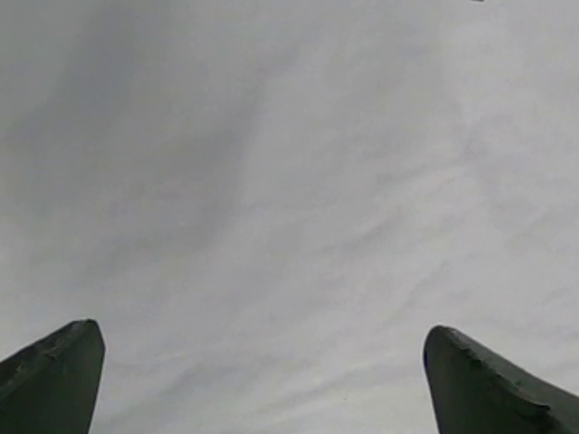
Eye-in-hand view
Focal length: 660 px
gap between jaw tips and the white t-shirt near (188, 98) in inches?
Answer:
Around 3.8 inches
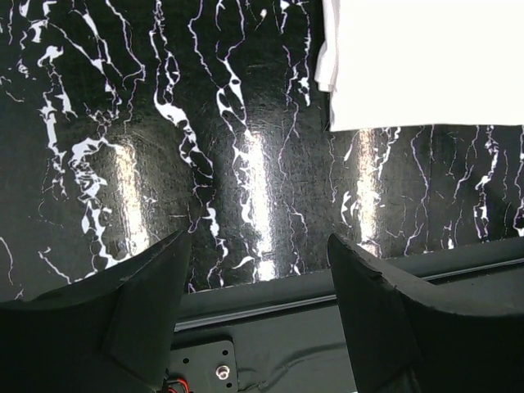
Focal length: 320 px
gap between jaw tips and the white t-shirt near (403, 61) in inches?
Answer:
Around 10.4 inches
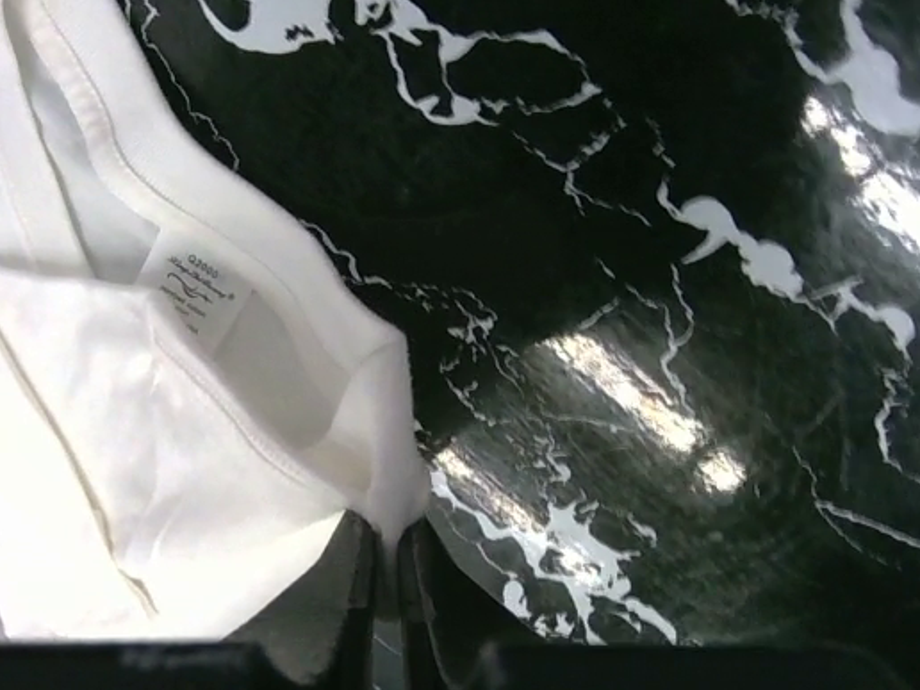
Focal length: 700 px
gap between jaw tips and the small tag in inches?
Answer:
Around 3.7 inches
